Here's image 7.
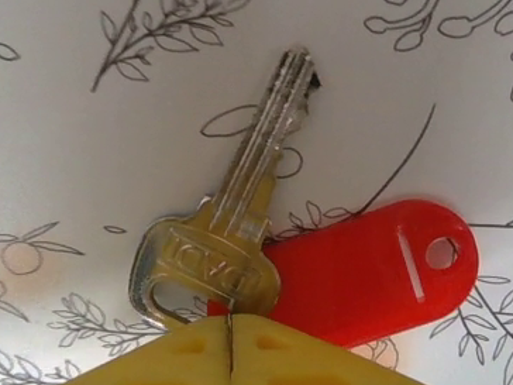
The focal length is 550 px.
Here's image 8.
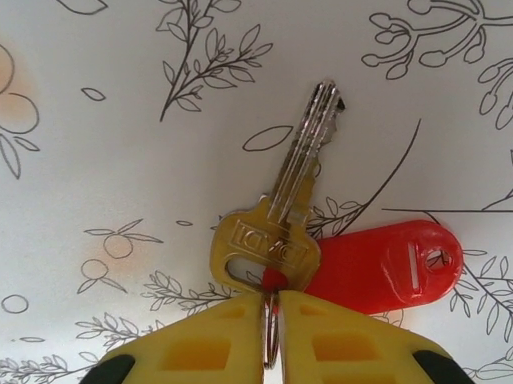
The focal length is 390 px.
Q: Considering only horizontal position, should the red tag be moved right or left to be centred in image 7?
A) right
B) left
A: B)
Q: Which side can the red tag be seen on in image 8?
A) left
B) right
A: B)
